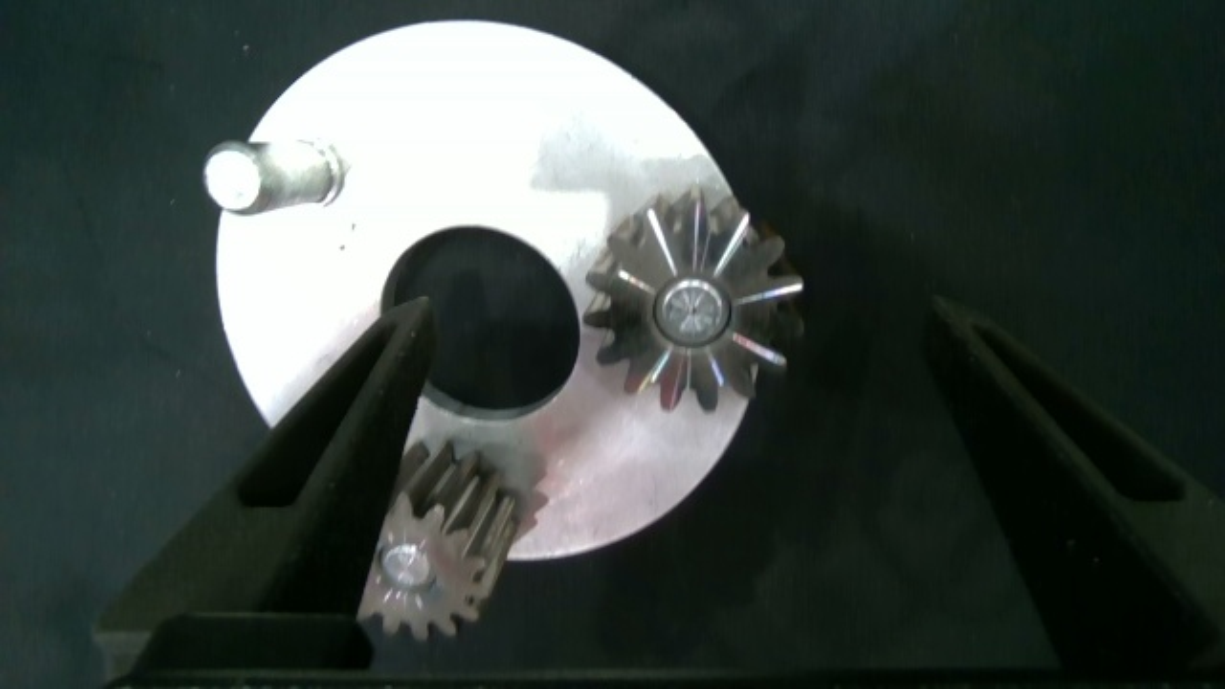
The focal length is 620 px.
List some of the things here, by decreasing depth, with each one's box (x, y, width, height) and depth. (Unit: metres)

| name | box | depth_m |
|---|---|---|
| metal gear | [358, 442, 161, 199] | 0.144 |
| silver metal disc | [216, 23, 530, 536] | 0.137 |
| metal gear | [584, 188, 218, 223] | 0.113 |

